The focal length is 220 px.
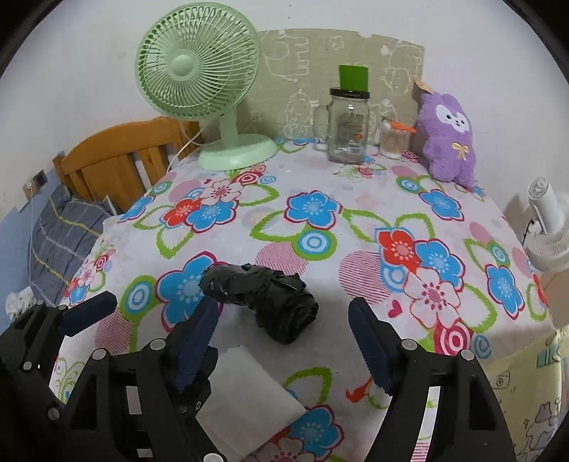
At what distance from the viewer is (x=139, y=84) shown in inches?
9.45

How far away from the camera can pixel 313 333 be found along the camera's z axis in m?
0.17

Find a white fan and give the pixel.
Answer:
(548, 227)

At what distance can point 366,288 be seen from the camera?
0.19 metres

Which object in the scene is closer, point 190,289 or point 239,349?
point 239,349

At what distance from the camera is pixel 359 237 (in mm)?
238

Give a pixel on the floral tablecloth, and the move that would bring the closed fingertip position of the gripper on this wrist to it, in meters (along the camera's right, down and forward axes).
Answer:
(355, 198), offset (0.102, -0.100, 0.165)

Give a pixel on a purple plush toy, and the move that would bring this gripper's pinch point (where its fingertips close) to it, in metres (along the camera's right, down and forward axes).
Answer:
(448, 139), offset (0.319, -0.239, 0.168)

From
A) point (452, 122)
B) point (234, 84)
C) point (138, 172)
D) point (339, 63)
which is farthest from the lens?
point (138, 172)

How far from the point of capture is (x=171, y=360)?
0.07m

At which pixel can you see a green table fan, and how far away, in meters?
(213,89), 0.254 meters

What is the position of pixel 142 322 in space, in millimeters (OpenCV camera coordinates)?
(-138, 78, 174)

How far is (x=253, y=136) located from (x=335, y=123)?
0.21 metres

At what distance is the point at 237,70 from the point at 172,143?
398mm

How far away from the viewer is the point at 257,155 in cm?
39.3

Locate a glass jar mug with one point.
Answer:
(349, 124)

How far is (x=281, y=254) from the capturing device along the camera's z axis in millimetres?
229

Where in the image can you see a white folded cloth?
(245,387)

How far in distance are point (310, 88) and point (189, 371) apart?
52.8 cm

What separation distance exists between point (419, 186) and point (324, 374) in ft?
1.11

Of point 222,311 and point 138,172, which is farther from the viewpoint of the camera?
point 138,172

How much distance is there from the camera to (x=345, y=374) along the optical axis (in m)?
0.14

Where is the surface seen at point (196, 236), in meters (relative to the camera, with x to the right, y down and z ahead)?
(-0.107, -0.009, 0.258)
